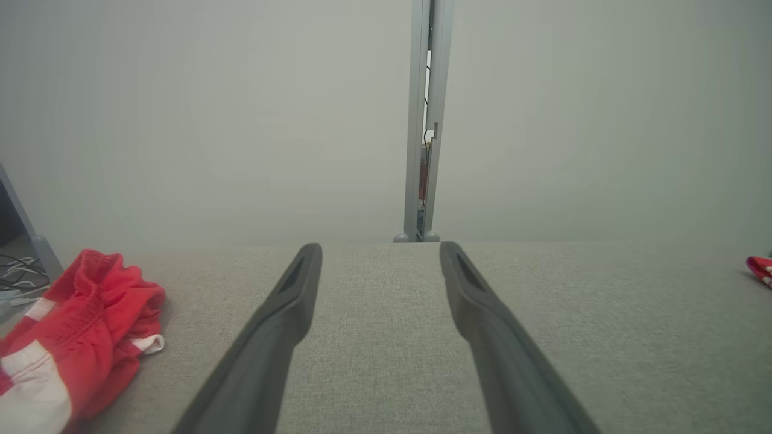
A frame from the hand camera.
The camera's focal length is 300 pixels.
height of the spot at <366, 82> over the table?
8.6 inches
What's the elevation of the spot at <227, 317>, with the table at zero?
0.0 inches
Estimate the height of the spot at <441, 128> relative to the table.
5.3 inches
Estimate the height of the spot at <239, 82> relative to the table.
8.7 inches
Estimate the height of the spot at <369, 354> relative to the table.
0.0 inches
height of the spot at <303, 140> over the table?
4.4 inches
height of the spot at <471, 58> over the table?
10.4 inches
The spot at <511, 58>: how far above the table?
10.4 inches
